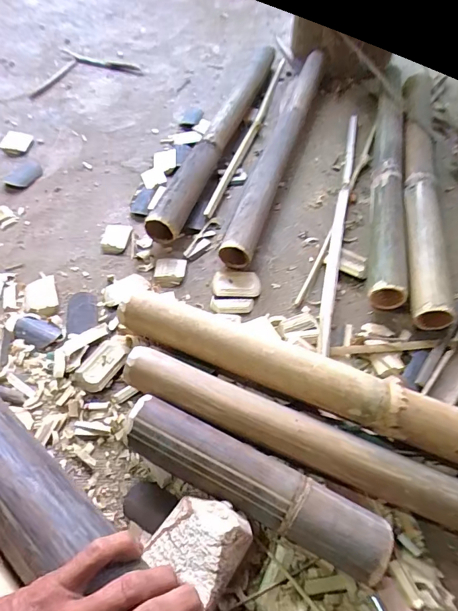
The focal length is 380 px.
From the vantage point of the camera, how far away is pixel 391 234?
1.812ft

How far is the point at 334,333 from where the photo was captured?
1.718 feet

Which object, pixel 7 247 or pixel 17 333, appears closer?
pixel 17 333

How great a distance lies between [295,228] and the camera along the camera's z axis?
62.8cm

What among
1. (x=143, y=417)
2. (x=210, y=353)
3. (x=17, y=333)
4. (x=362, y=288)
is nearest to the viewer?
(x=143, y=417)

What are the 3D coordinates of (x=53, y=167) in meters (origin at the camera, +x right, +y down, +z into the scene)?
(-0.313, -0.246, 0.689)

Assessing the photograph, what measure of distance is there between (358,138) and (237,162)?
0.823ft

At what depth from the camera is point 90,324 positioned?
19.85 inches

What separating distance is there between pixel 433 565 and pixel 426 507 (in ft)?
0.19

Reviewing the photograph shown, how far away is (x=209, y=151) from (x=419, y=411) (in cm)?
49.6

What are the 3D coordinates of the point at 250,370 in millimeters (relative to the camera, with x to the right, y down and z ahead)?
(24, 72, 426)

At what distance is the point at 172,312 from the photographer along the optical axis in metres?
0.45

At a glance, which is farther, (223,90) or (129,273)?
(223,90)

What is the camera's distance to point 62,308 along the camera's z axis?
0.53 meters

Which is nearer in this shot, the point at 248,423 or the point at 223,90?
the point at 248,423

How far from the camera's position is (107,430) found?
43.3 centimetres

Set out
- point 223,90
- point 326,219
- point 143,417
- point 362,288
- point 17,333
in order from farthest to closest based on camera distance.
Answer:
1. point 223,90
2. point 326,219
3. point 362,288
4. point 17,333
5. point 143,417

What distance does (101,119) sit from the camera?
77.0 cm

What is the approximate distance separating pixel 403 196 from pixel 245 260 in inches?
11.38

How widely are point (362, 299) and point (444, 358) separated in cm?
13.1

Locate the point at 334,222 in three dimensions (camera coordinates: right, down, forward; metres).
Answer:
(0.172, -0.134, 0.622)

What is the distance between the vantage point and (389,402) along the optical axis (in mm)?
387

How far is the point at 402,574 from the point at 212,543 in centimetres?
19.0
